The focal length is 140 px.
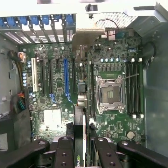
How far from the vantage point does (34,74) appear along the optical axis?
13.51 inches

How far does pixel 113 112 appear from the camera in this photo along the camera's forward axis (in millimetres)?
378

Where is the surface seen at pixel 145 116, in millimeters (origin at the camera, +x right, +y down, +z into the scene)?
(165, 87, 380)

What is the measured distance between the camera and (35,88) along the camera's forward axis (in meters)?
0.343

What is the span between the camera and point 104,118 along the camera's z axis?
1.233 feet

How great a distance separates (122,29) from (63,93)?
0.218 m

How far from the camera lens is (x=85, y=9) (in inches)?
8.48

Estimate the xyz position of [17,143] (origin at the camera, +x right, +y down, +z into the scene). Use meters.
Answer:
(-0.128, 0.113, 0.252)

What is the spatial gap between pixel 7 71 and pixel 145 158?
0.953 feet

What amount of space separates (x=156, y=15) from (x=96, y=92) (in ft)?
0.683

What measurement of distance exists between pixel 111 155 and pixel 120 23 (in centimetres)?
29.0

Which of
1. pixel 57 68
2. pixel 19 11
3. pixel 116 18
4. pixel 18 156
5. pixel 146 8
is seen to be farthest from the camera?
pixel 57 68

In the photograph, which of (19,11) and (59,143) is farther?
(19,11)

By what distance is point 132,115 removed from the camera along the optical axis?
1.221 feet

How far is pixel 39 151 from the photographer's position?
0.293ft

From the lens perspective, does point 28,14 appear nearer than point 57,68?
Yes

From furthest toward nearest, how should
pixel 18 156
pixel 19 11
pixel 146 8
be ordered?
pixel 146 8
pixel 19 11
pixel 18 156

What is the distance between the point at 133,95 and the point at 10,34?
329 millimetres

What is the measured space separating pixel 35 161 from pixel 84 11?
210mm

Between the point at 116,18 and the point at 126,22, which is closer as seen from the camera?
the point at 116,18

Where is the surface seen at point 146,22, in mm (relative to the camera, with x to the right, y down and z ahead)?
(121, -121, 279)

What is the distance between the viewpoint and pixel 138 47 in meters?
0.380

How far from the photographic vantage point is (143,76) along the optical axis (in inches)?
15.04
